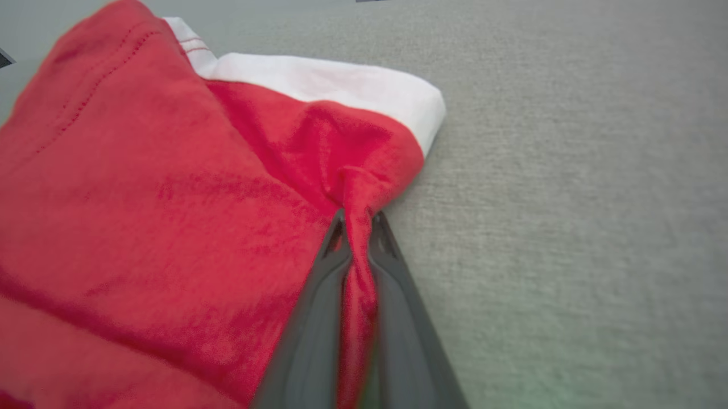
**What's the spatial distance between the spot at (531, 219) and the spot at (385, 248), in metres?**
~0.050m.

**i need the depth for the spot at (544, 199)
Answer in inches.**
~3.7in.

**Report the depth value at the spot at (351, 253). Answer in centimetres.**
~8.1cm.

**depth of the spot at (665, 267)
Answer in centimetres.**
~7.7cm.

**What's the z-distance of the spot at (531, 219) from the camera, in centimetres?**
~9.1cm.

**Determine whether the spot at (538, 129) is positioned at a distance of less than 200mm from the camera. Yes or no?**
Yes.

